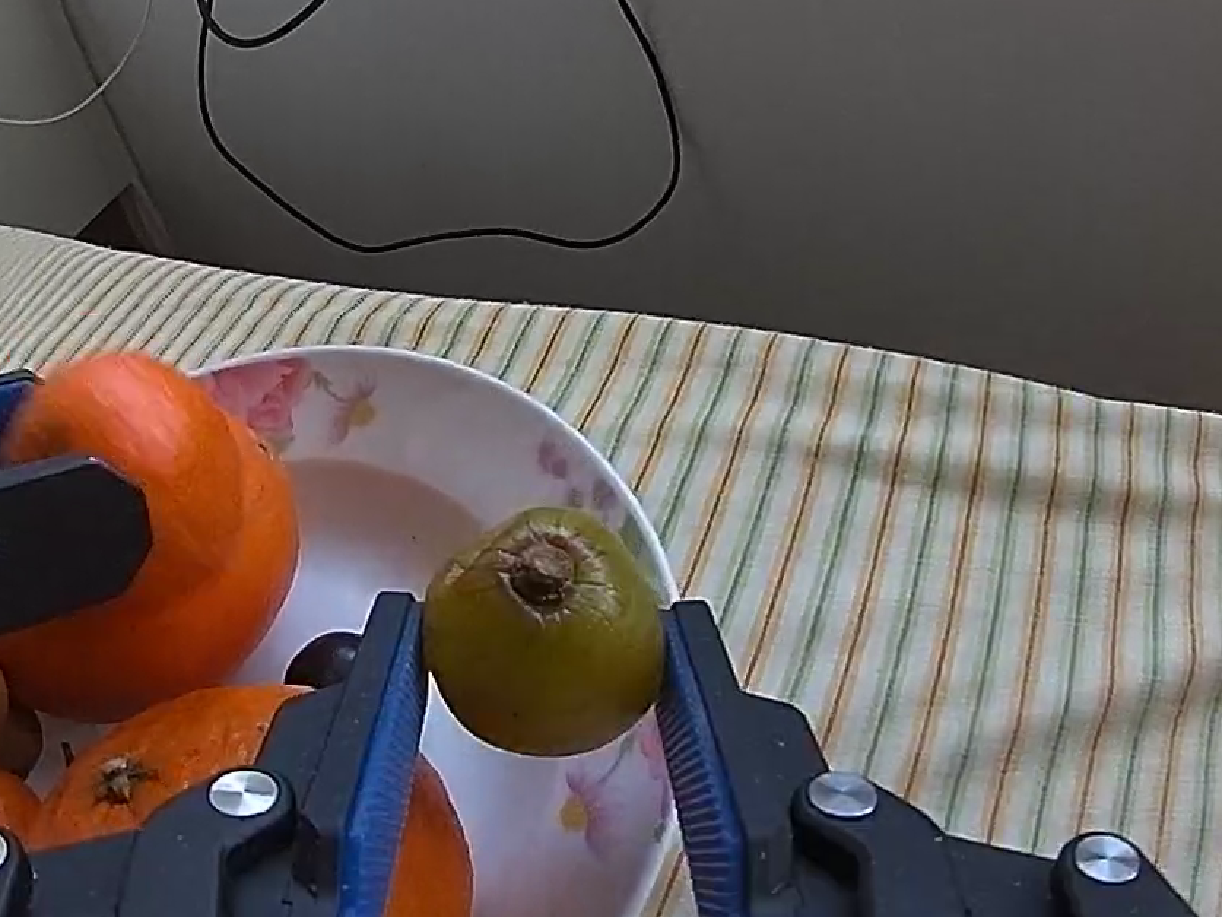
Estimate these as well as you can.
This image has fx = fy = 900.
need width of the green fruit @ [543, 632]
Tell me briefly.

Measured across, the green fruit @ [543, 632] comes to 3.1cm.

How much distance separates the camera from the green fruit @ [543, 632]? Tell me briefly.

The estimated depth of the green fruit @ [543, 632] from the camera is 10.3cm.

